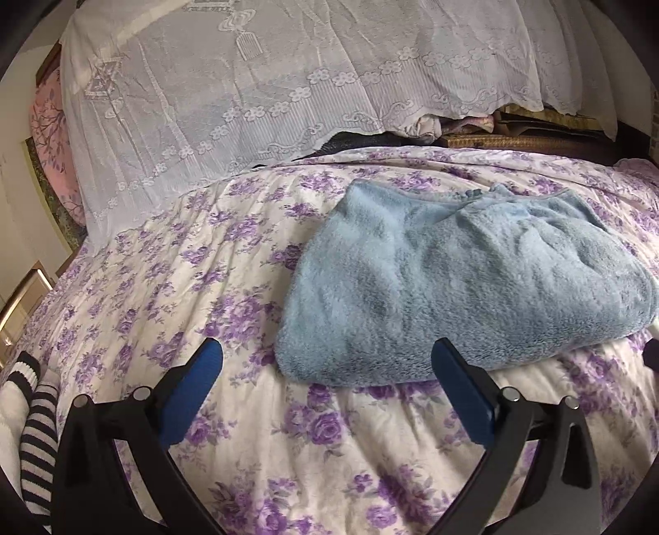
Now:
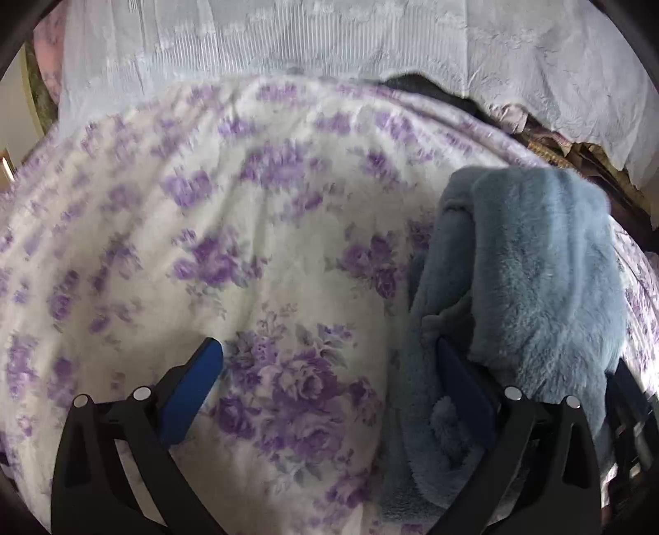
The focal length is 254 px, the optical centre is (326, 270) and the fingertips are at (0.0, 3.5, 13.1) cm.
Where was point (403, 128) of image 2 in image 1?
[322, 181]
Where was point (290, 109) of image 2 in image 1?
[249, 196]
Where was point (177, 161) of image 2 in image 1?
[188, 243]
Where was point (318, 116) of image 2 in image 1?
[265, 194]
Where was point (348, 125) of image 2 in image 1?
[282, 194]
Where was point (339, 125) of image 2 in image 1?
[277, 195]
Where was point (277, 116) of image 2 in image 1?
[242, 203]
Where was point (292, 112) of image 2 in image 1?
[250, 198]
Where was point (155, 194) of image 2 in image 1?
[178, 259]
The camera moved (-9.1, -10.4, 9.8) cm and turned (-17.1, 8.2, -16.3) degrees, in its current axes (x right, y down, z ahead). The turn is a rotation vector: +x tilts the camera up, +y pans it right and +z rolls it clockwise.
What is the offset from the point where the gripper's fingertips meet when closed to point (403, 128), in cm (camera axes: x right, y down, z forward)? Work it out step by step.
In image 1: (322, 181)
Lens distortion: too large to triangulate
Estimated depth ~ 25.2 cm
Right of the camera ~ 8.9 cm
Down from the camera ~ -16.5 cm
Offset = (right, down, depth) - fingertips = (8.9, -16.5, 25.2) - (0.0, 3.5, 13.1) = (8.9, -20.0, 12.1) cm
Between the fingers? no
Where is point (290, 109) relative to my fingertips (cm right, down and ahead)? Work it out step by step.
In image 1: (249, 196)
Lens distortion: large, but it has little effect on this depth
Without the rotation = (249, 196) rotated by (17.1, -8.2, 16.3) degrees = (233, 66)
Disparity in x = 233 - 290 = -57 px
Pixels from centre = 233 - 326 = -93 px
Depth = (focal length * move right - pixels from centre * move ahead) / disparity = (254 * (-9.1) - (-93) * 9.8) / (-57) = (-2311.4 - (-911.4)) / (-57) = -1400 / (-57) = 24.6 cm
Right of the camera ~ -4.2 cm
Down from the camera ~ -18.4 cm
Offset = (right, down, depth) - fingertips = (-4.2, -18.4, 24.6) - (0.0, 3.5, 13.1) = (-4.2, -21.9, 11.5) cm
Between the fingers? no
